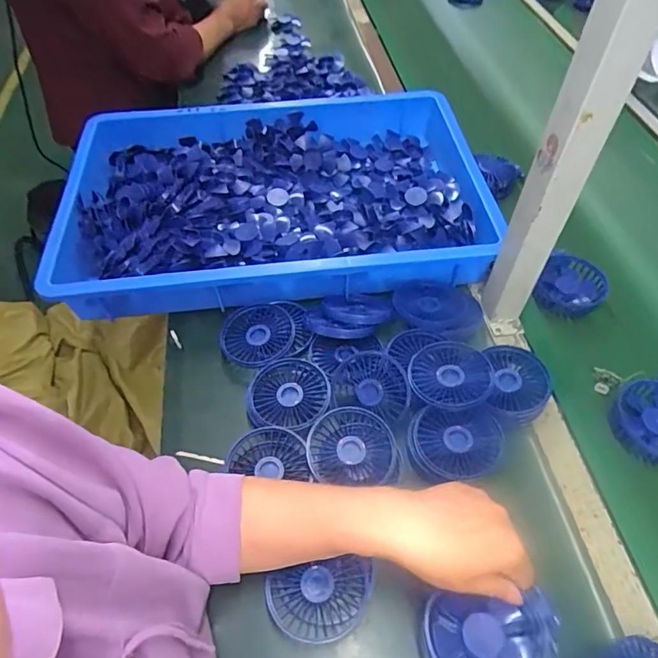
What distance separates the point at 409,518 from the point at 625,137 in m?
0.655

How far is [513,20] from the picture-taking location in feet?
3.997

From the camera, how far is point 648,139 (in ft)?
2.284

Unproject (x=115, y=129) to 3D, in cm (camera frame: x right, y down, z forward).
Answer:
(-31.7, -29.7, 72.7)

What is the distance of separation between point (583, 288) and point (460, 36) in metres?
0.967

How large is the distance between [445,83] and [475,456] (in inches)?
50.67

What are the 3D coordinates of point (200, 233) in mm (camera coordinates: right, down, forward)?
(-164, -122, 627)

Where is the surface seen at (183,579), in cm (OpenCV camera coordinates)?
(-10.7, 18.4, 36.1)

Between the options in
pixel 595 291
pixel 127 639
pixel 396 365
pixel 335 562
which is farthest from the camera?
pixel 595 291

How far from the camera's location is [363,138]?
79.1cm

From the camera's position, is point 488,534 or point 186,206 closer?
point 488,534

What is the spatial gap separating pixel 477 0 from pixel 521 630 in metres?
1.257

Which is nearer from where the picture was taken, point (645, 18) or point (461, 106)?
point (645, 18)

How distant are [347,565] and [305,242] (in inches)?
15.06

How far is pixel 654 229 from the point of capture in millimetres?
760

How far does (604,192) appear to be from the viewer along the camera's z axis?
773mm

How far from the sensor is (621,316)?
845 mm

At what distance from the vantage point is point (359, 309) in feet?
1.992

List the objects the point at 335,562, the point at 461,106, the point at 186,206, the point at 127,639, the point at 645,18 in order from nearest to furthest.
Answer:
1. the point at 127,639
2. the point at 645,18
3. the point at 335,562
4. the point at 186,206
5. the point at 461,106

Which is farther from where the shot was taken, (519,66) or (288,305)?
(519,66)

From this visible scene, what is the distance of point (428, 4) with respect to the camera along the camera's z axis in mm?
1181

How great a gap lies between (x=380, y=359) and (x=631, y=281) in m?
0.529

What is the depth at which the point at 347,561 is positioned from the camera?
17.50 inches
